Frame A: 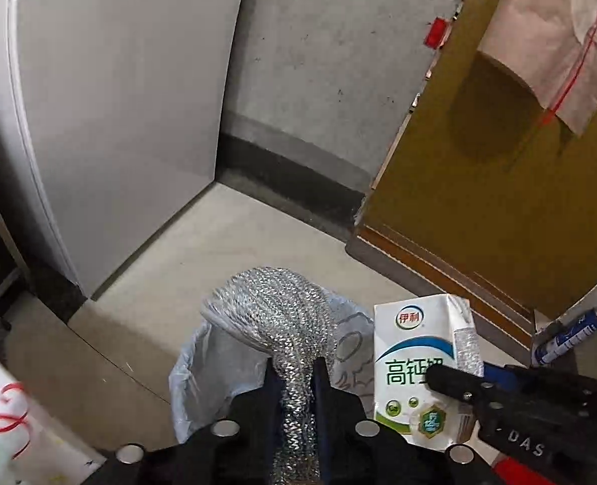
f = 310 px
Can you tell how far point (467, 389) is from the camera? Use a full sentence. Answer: Point (467, 389) appears at a camera distance of 14.0 centimeters.
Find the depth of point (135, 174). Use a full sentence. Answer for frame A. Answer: The depth of point (135, 174) is 53.8 centimeters.
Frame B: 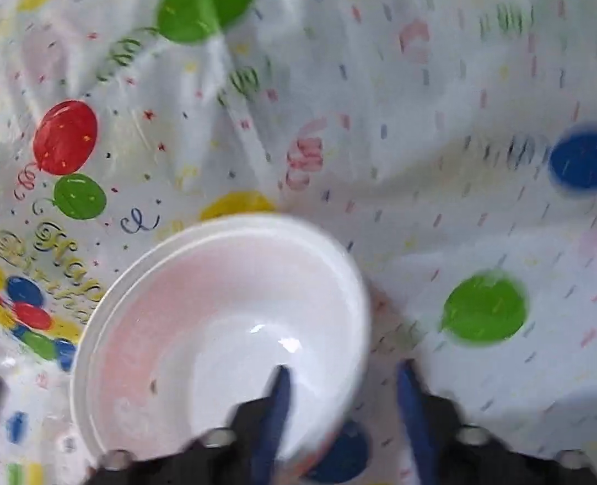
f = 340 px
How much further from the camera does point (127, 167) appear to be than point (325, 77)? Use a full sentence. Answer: The depth of point (127, 167) minus the depth of point (325, 77) comes out to 2.7 centimeters.
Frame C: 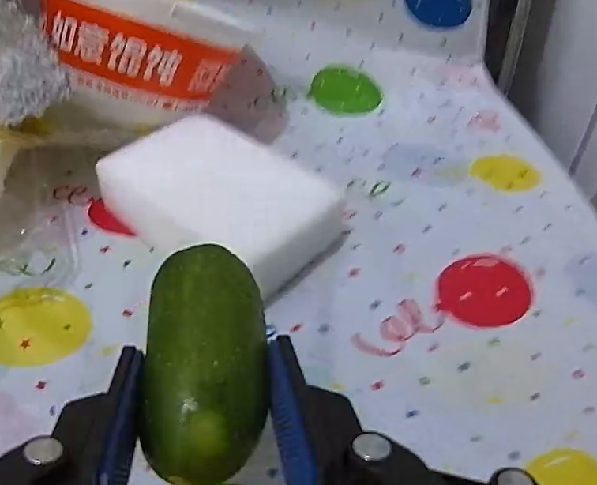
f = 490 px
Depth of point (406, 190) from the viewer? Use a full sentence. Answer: The depth of point (406, 190) is 26.7 centimeters.
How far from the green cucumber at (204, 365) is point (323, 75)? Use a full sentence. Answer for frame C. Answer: The direct distance between point (323, 75) and the green cucumber at (204, 365) works out to 28.9 centimeters.
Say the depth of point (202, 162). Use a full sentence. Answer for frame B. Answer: The photo places point (202, 162) at a depth of 17.1 centimeters.
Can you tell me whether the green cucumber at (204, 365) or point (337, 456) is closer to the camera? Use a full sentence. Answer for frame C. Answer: The nearer to the camera, of the green cucumber at (204, 365) and point (337, 456), is point (337, 456).
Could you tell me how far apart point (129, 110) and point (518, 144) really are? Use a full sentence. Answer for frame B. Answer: The distance from point (129, 110) to point (518, 144) is 20.0 centimeters.
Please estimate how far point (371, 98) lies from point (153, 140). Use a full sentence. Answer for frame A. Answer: Going straight from point (371, 98) to point (153, 140) covers 48.7 centimeters.
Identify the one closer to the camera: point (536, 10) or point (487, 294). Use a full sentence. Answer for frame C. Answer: Of point (536, 10) and point (487, 294), the shallower in depth is point (487, 294).
